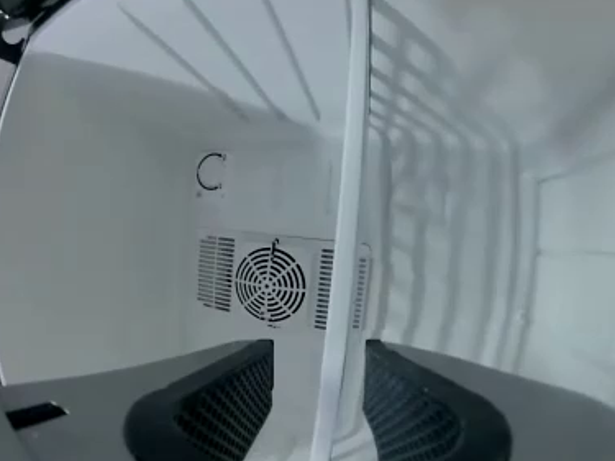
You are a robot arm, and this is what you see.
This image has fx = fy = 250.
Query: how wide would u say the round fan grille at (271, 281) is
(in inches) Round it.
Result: 3 in
